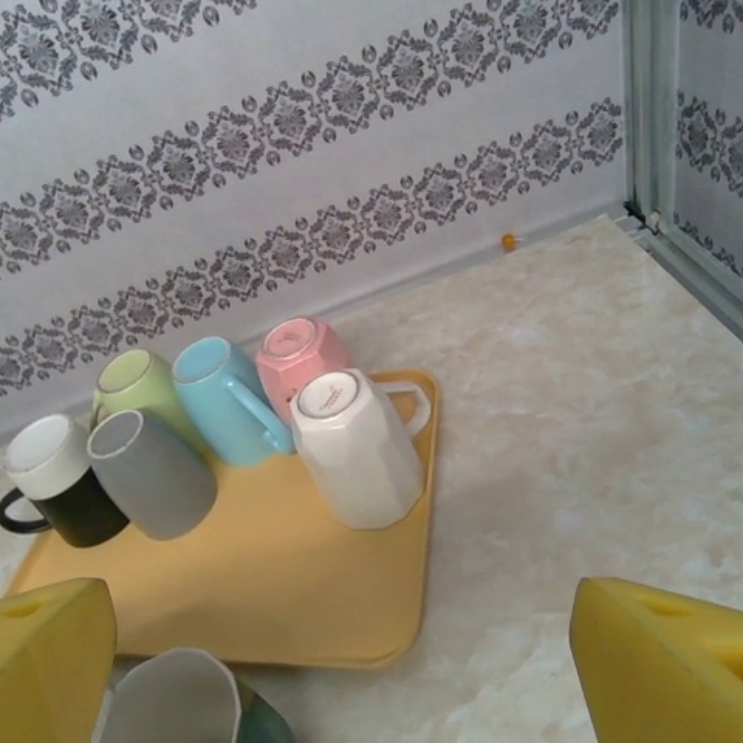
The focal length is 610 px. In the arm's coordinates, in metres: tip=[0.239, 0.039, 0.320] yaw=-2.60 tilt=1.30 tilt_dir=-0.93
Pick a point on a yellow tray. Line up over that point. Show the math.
Yellow tray: pixel (271, 581)
Going straight down, the gripper lands: below the picture
Offset right in the picture ≈ -0.165 m
Offset up in the picture ≈ 0.196 m
Picture right, in the arm's axes = (cos(yaw), sin(yaw)) = (cos(-2.60), sin(-2.60)) = (-0.857, -0.516)
Picture up, in the arm's axes = (-sin(yaw), cos(yaw)) = (0.516, -0.857)
Move = offset right * picture right + offset up * picture up = -0.165 * (-0.857, -0.516) + 0.196 * (0.516, -0.857) = (0.243, -0.083) m
Goal = tip + move = (0.239, 0.039) + (0.243, -0.083) = (0.482, -0.044) m
Length of the move = sqrt(0.243^2 + (-0.083)^2) = 0.257 m
Lined up before the move (within 0.02 m)? 0.257 >= 0.02, so no
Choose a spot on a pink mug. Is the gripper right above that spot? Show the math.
Pink mug: pixel (302, 349)
Going straight down, the gripper lands: below the picture
Offset right in the picture ≈ -0.098 m
Offset up in the picture ≈ 0.319 m
Picture right, in the arm's axes = (cos(yaw), sin(yaw)) = (cos(-2.60), sin(-2.60)) = (-0.857, -0.516)
Picture up, in the arm's axes = (-sin(yaw), cos(yaw)) = (0.516, -0.857)
Move = offset right * picture right + offset up * picture up = -0.098 * (-0.857, -0.516) + 0.319 * (0.516, -0.857) = (0.249, -0.223) m
Goal = tip + move = (0.239, 0.039) + (0.249, -0.223) = (0.488, -0.184) m
Length of the move = sqrt(0.249^2 + (-0.223)^2) = 0.334 m
Lined up (within 0.02 m)? 0.334 >= 0.02, so no
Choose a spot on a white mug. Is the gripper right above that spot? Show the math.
White mug: pixel (358, 452)
Going straight down, the gripper lands: below the picture
Offset right in the picture ≈ -0.065 m
Offset up in the picture ≈ 0.228 m
Picture right, in the arm's axes = (cos(yaw), sin(yaw)) = (cos(-2.60), sin(-2.60)) = (-0.857, -0.516)
Picture up, in the arm's axes = (-sin(yaw), cos(yaw)) = (0.516, -0.857)
Move = offset right * picture right + offset up * picture up = -0.065 * (-0.857, -0.516) + 0.228 * (0.516, -0.857) = (0.173, -0.162) m
Goal = tip + move = (0.239, 0.039) + (0.173, -0.162) = (0.412, -0.123) m
Length of the move = sqrt(0.173^2 + (-0.162)^2) = 0.237 m
Lined up (within 0.02 m)? 0.237 >= 0.02, so no
